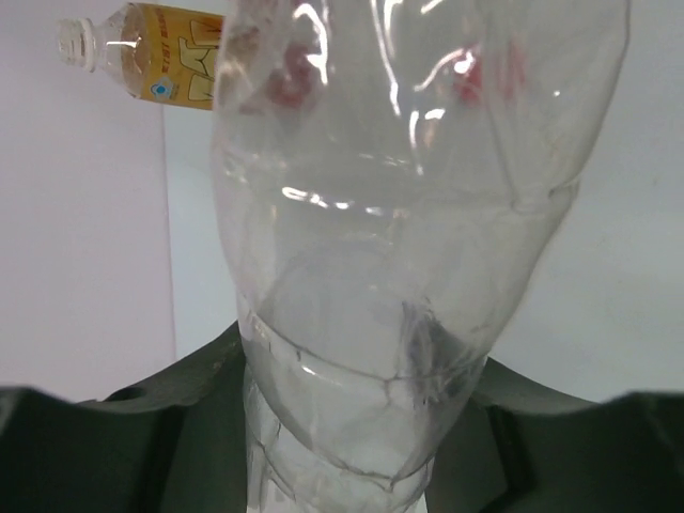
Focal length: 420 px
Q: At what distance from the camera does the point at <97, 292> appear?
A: 68.9 centimetres
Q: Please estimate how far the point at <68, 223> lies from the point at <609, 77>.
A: 69.9 centimetres
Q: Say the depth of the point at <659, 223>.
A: 19.2 centimetres
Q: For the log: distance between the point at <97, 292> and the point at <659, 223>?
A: 75.1 centimetres
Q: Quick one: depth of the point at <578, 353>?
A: 23.0 centimetres
